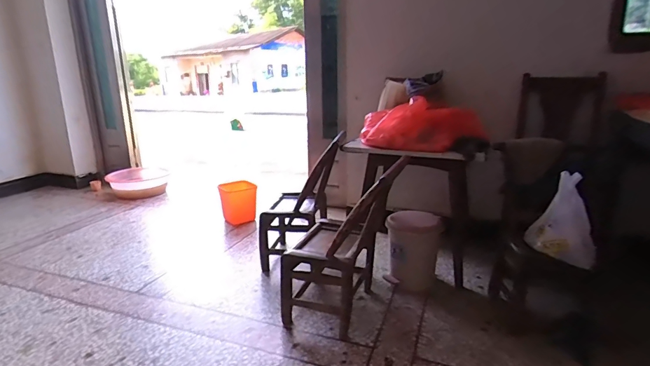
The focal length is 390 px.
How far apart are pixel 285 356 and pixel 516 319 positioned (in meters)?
0.882

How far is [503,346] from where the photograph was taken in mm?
1372

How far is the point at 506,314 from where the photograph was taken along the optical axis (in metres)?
1.523

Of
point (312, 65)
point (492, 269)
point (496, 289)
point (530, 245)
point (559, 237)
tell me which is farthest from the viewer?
point (312, 65)

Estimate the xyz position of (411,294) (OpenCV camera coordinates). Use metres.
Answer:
(0.391, 0.502, 1.764)

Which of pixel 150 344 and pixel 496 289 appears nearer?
pixel 150 344

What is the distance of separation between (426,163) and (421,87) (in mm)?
449

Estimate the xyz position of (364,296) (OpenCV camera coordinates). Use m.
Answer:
(0.177, 0.508, 1.743)

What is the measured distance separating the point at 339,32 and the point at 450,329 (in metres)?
2.065

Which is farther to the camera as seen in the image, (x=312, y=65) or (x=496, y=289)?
(x=312, y=65)

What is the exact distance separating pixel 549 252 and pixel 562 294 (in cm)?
50.2

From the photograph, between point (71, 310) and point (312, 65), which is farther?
point (312, 65)

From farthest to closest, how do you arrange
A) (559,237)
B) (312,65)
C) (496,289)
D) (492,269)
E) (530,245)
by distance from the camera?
(312,65) → (492,269) → (496,289) → (530,245) → (559,237)

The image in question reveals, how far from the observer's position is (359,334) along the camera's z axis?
4.920 ft

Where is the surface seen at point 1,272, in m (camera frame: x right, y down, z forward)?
(-1.720, 0.474, 2.071)

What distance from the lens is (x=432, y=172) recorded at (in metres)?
1.892

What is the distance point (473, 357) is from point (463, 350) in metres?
0.038

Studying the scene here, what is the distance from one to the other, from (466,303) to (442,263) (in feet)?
1.293

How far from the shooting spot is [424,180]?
2056 millimetres

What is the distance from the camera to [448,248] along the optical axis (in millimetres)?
1887

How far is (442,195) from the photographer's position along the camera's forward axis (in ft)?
6.603

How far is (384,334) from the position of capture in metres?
1.486

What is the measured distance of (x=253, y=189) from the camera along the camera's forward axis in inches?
107.83
